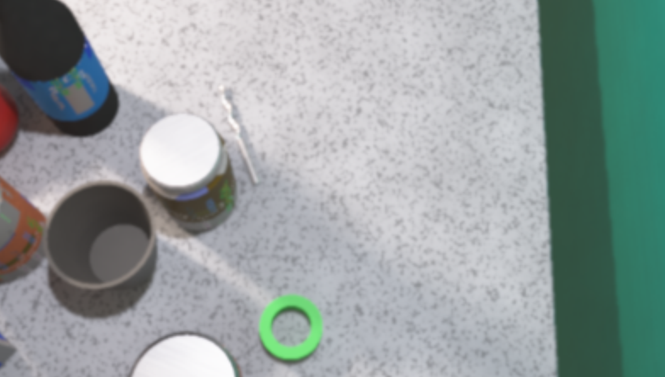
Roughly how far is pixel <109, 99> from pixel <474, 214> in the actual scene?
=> Roughly 32.3 centimetres.
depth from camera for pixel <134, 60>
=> That's 73.5 centimetres.
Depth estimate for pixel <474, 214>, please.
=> That's 69.9 centimetres.
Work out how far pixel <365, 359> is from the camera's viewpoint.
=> Pixel <365, 359> sits about 66.3 centimetres away.
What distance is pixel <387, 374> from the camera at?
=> It's about 66.0 centimetres away.
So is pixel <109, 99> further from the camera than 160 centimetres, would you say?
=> No
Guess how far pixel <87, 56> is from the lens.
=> 61.9 centimetres.
